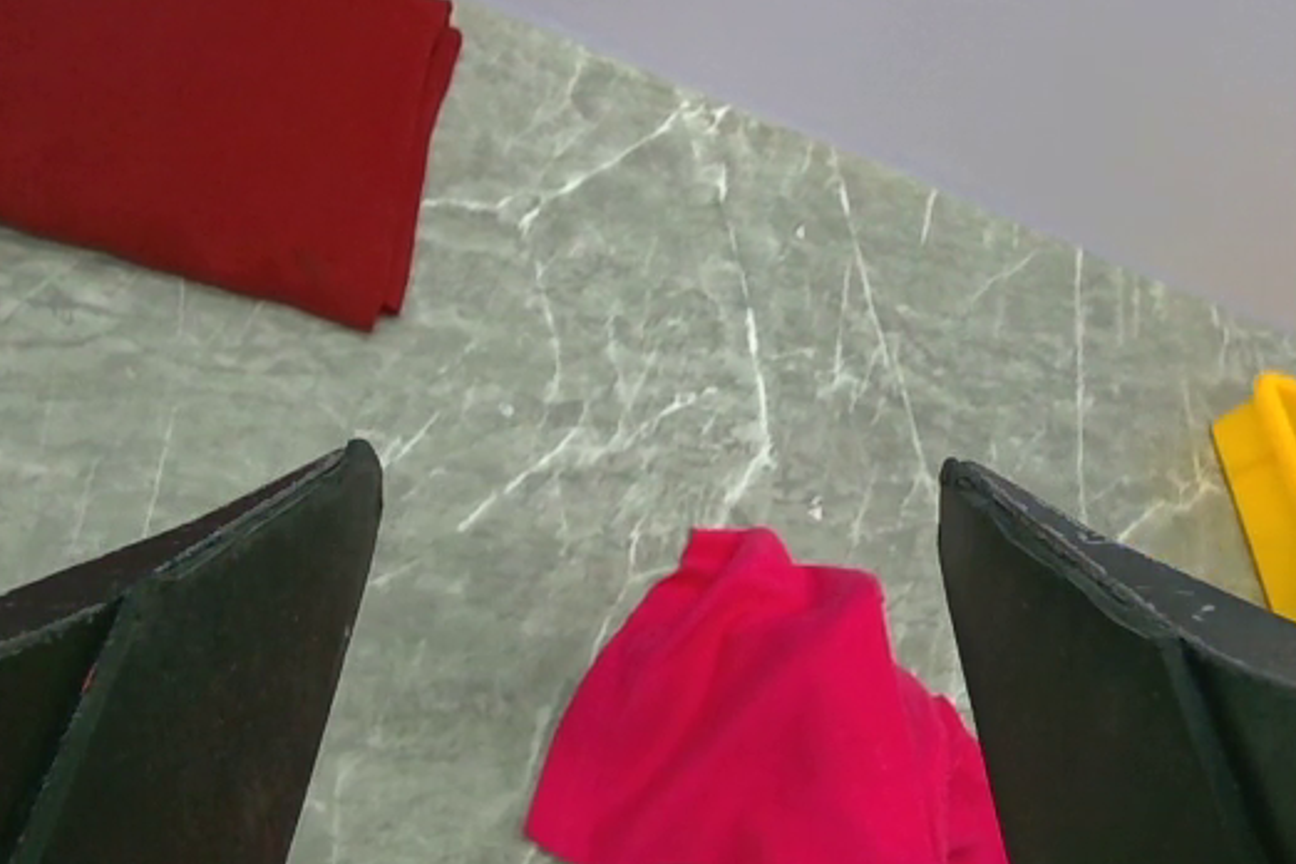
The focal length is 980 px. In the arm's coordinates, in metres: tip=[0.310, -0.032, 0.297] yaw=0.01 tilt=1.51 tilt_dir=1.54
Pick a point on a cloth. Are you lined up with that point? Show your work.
Cloth: at (160, 88)
Spot straight below the gripper: (321, 801)
Gap right in the image ≈ -0.141 m
Gap up in the image ≈ 0.279 m
Image right, in the arm's axes = (cos(yaw), sin(yaw)) = (cos(0.01), sin(0.01)) = (1.000, 0.010)
Image up, in the arm's axes = (-sin(yaw), cos(yaw)) = (-0.010, 1.000)
Move = gap right * image right + gap up * image up = -0.141 * (1.000, 0.010) + 0.279 * (-0.010, 1.000) = (-0.144, 0.278) m
Target = tip + move = (0.310, -0.032) + (-0.144, 0.278) = (0.166, 0.246) m
Distance to move = sqrt((-0.144)^2 + 0.278^2) = 0.313 m
Lined up (within 0.02 m)? 0.313 >= 0.02, so no
